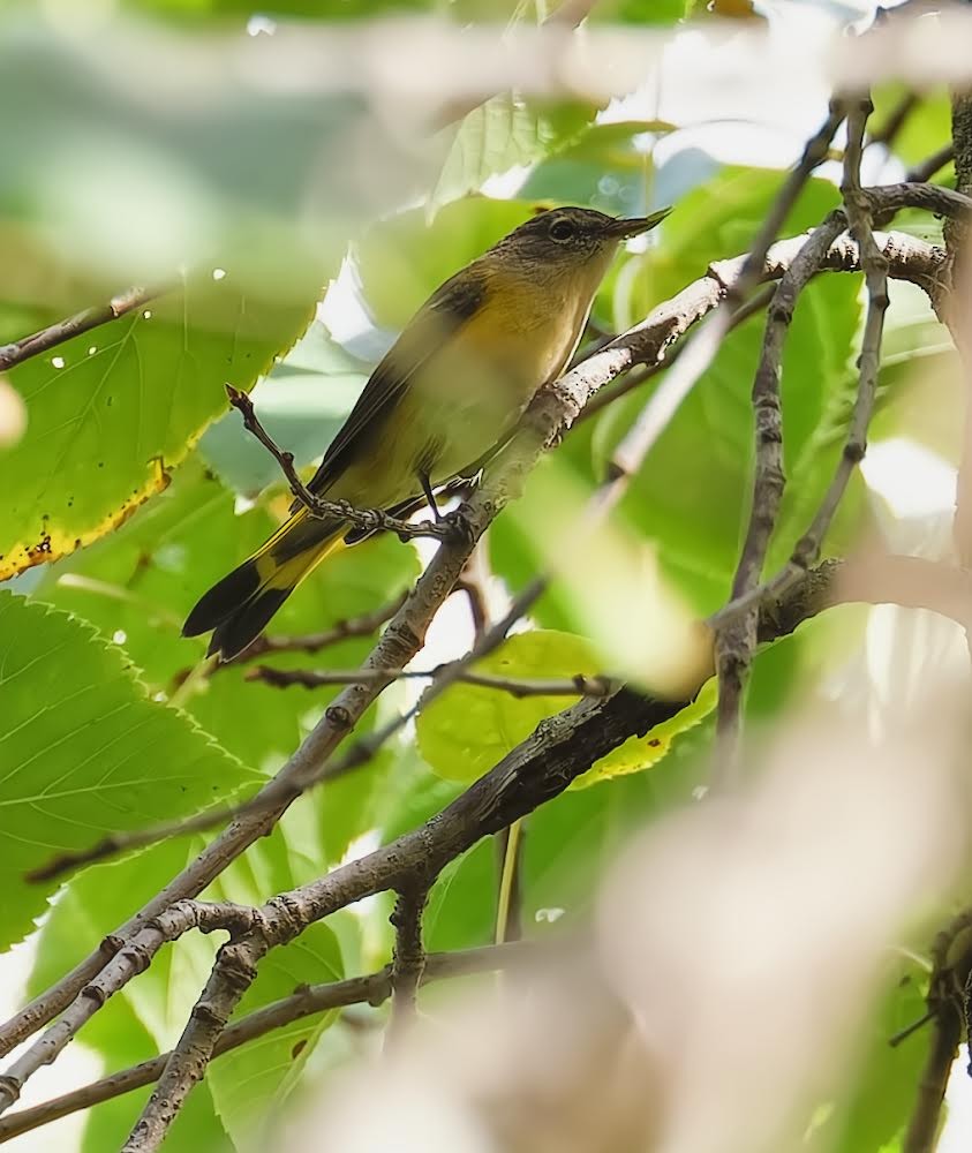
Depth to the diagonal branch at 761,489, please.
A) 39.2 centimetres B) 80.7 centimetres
A
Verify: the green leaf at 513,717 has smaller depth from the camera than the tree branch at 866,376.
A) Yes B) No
B
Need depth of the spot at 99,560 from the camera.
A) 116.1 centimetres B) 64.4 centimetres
B
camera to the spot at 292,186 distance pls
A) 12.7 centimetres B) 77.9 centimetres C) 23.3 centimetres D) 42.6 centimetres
C
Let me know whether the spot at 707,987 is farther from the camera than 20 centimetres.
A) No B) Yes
B
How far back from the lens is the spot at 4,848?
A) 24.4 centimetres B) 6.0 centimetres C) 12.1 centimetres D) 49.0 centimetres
D
